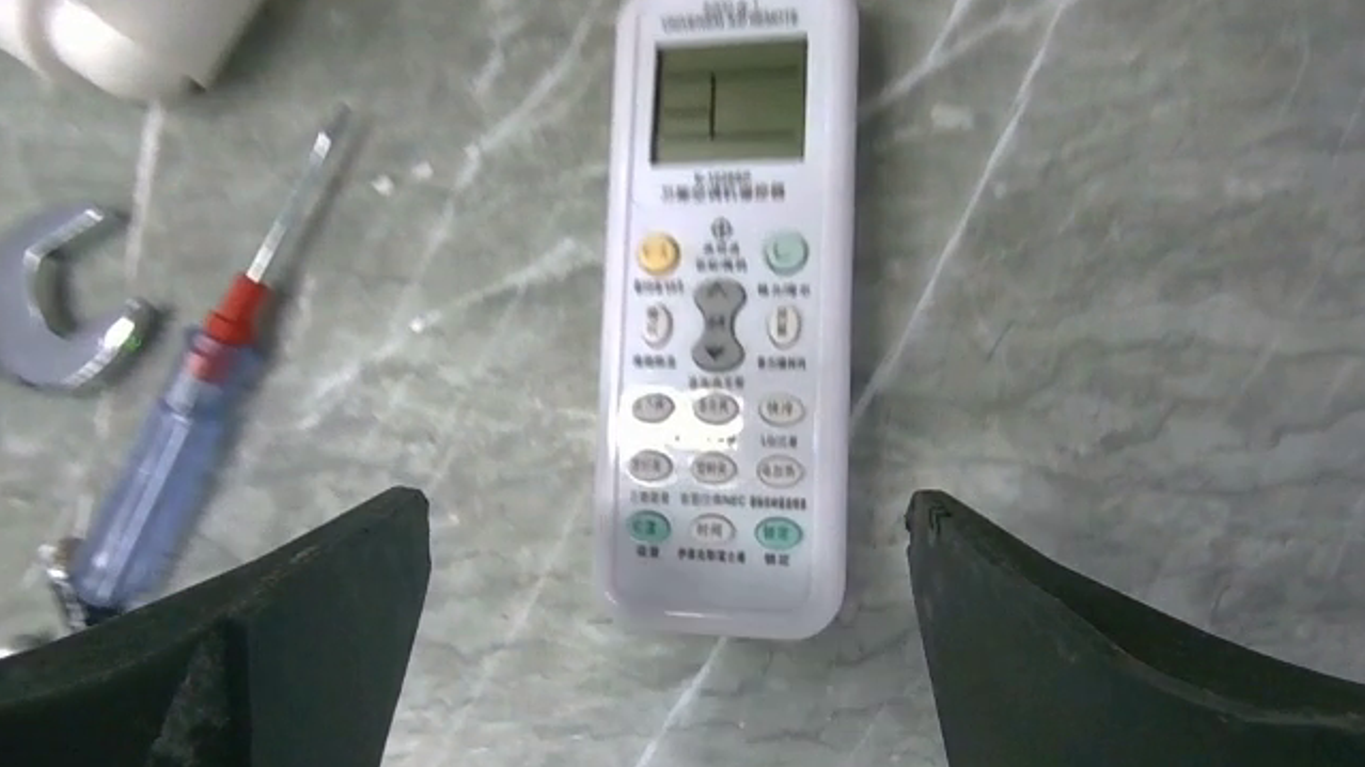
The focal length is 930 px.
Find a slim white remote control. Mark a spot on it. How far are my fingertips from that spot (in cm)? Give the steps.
Where the fingertips would meet: at (662, 507), depth ≈ 14.9 cm
Slim white remote control: at (723, 464), depth ≈ 17.6 cm
Ahead = object depth − fingertip depth = 17.6 − 14.9 = 2.7 cm
Right of the fingertips ≈ 1.0 cm
Down from the fingertips ≈ -0.5 cm
Distance = √(ahead² + right² + down²) = √(2.7² + 1.0² + (-0.5)²) = 2.9 cm
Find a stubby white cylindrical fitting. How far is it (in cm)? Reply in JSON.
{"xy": [157, 1], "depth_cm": 20.7}
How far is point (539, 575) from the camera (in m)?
0.21
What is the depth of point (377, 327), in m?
0.22
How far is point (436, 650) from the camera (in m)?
0.21
